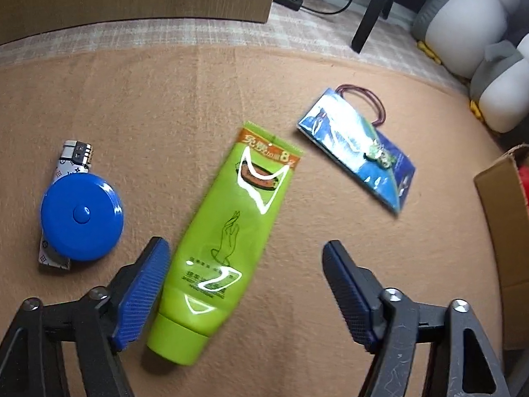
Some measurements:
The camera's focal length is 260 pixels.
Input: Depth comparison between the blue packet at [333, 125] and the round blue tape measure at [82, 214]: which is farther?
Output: blue packet
